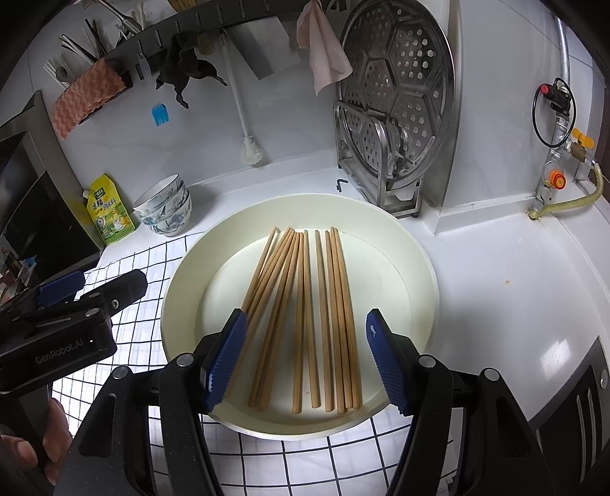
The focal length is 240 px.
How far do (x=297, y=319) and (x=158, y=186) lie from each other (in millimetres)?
429

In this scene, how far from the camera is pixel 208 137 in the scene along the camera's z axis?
422mm

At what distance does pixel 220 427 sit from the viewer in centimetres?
20.4

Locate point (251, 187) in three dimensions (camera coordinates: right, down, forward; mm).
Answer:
(-127, -168, 515)

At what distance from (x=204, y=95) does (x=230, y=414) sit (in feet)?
1.69

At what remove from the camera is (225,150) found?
45.4 centimetres

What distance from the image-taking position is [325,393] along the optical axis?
0.656 ft

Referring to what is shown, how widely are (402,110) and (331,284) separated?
0.24m

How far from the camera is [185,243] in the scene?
39.1 cm

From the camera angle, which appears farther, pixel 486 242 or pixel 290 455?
pixel 486 242

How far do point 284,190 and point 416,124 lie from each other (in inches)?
12.57

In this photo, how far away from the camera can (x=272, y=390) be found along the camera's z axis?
0.21 metres

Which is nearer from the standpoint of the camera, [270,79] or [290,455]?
[290,455]

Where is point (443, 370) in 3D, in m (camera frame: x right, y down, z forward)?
(0.049, 0.040, 0.067)

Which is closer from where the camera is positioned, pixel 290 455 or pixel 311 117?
pixel 290 455

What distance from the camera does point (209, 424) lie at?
0.21m

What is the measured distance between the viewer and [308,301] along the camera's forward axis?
10.68 inches

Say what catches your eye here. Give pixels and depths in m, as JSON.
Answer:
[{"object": "cream basin", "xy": [415, 260], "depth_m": 0.239}]
